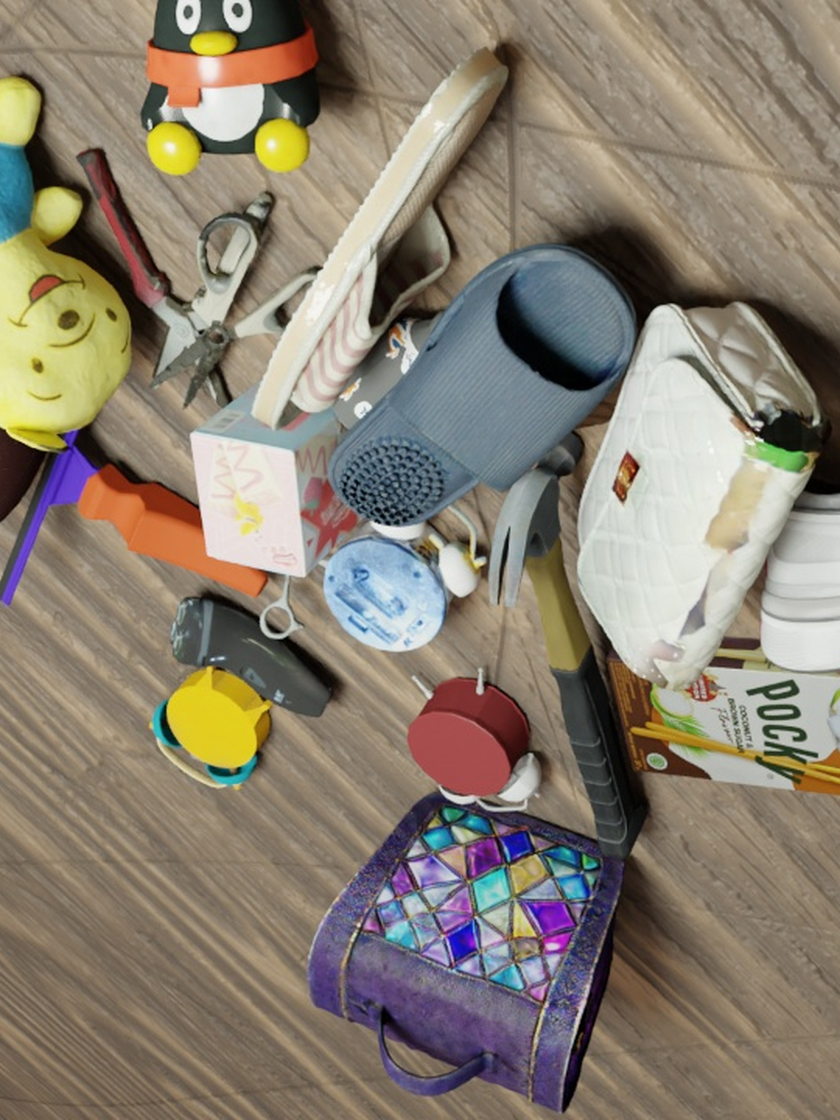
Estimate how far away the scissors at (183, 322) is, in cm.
93.5
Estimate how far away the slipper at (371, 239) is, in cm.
80.6
